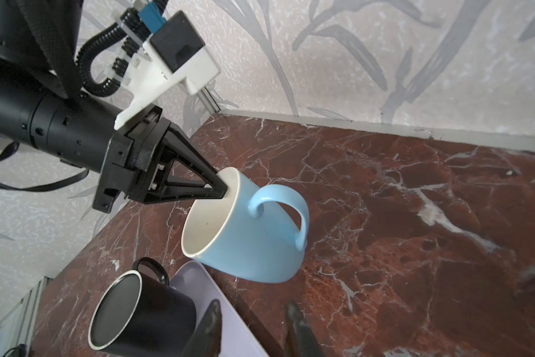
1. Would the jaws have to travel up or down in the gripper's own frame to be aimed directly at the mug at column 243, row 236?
down
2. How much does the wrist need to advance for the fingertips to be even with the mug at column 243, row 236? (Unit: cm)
about 7.6 centimeters
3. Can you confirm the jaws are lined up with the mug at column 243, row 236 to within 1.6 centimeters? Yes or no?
no
